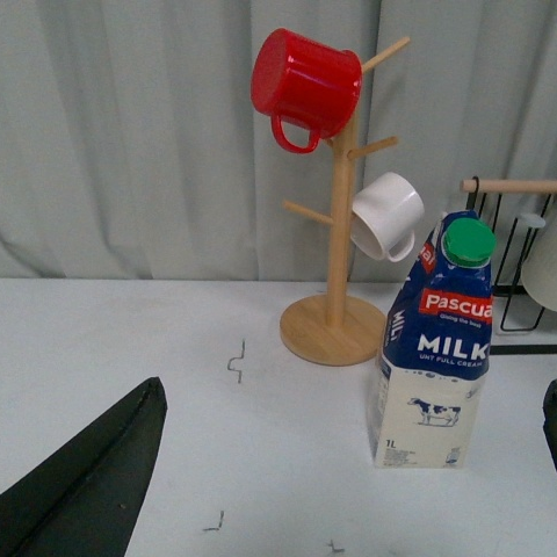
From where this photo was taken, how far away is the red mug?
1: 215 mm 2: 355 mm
2
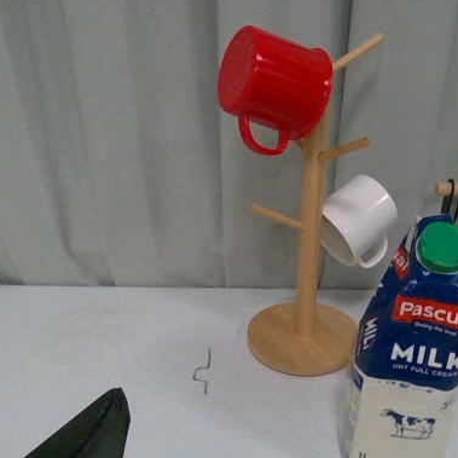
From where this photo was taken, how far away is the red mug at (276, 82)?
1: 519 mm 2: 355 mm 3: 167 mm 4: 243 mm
2
